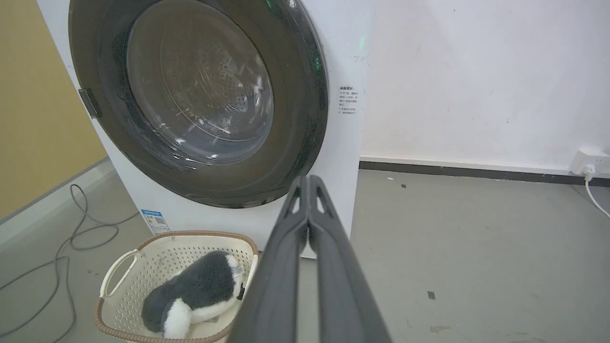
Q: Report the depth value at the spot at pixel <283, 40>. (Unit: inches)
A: 12.9in
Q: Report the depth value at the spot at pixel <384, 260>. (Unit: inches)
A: 26.8in
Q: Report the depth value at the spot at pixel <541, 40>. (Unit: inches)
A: 27.0in
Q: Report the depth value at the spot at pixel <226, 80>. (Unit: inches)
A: 18.2in
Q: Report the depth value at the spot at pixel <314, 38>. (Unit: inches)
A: 12.4in
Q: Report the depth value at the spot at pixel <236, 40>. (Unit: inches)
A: 15.6in
